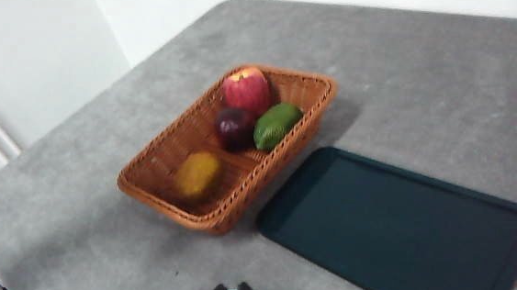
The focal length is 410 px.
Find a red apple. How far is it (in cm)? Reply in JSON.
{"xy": [246, 91], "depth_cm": 59.9}
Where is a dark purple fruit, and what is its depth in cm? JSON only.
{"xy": [234, 123], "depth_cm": 56.7}
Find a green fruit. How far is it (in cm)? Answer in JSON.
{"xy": [283, 116], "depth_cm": 55.1}
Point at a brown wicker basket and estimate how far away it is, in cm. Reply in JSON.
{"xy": [146, 178], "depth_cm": 59.2}
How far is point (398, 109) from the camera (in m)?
0.58
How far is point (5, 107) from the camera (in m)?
1.37
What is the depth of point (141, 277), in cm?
51.8
